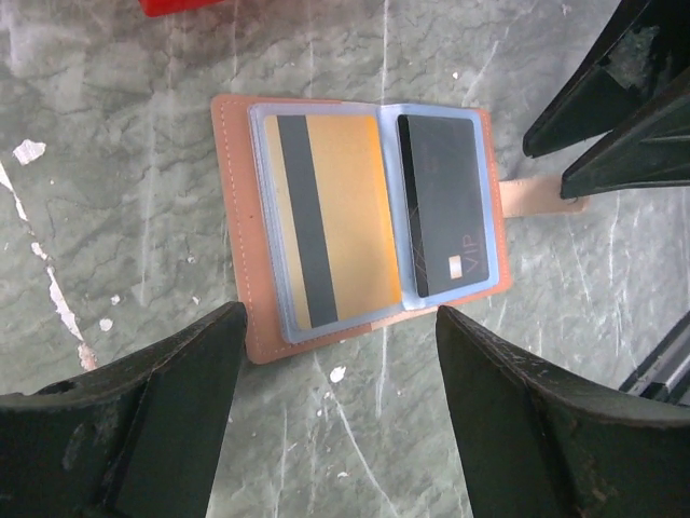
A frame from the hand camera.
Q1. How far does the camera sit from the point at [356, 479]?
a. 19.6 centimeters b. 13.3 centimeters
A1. a

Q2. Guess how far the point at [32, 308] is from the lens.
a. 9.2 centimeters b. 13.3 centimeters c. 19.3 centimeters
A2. b

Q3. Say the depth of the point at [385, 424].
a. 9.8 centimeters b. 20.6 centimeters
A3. b

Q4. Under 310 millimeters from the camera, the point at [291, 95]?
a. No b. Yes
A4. b

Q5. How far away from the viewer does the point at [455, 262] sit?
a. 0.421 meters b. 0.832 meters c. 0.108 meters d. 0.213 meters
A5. d

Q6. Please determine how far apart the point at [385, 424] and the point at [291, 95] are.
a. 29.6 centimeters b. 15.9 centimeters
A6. b

